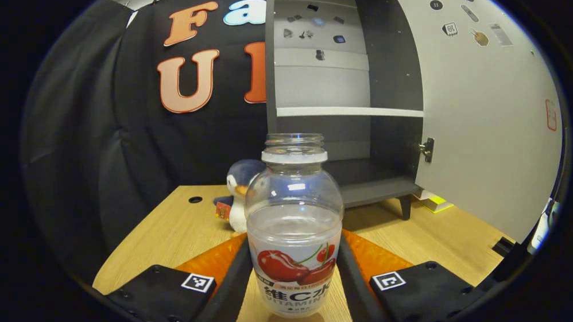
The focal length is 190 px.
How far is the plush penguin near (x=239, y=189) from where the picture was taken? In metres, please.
about 0.380 metres
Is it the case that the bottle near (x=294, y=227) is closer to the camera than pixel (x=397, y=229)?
yes
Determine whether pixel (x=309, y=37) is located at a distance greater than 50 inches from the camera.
no
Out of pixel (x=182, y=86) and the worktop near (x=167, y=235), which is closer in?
the worktop near (x=167, y=235)
